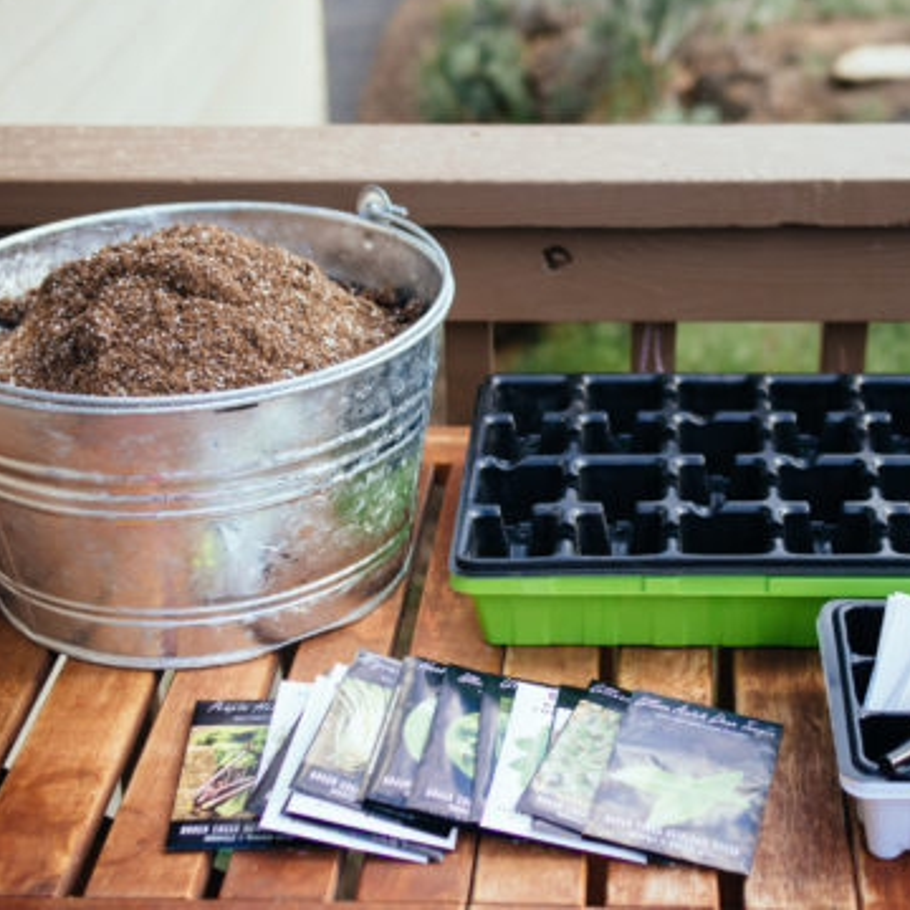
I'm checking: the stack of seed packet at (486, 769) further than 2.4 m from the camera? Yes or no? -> No
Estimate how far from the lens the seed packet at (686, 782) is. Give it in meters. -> 1.2
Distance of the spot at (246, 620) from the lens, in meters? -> 1.3
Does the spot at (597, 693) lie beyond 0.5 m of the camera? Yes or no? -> Yes
